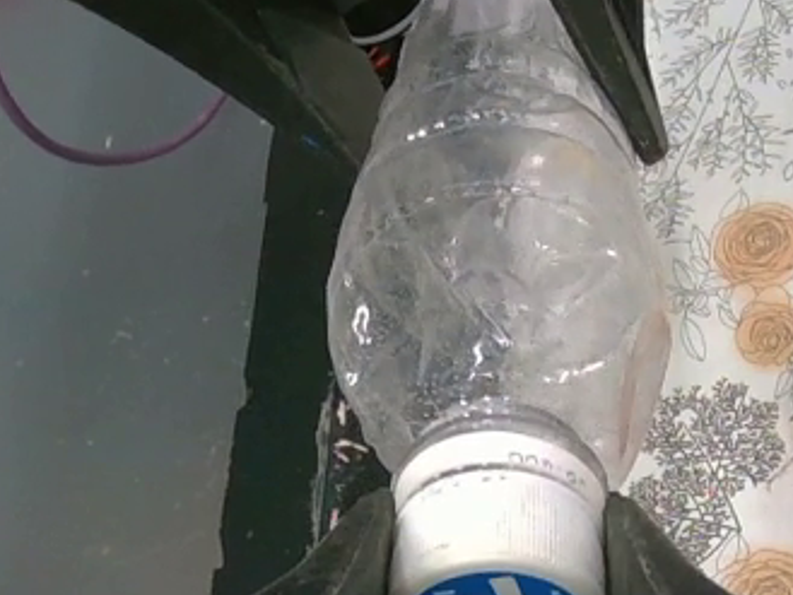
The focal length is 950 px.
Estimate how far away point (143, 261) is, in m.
0.55
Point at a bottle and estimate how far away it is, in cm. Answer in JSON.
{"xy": [497, 295], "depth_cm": 15.6}
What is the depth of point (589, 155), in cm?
18.3
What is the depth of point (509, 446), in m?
0.14
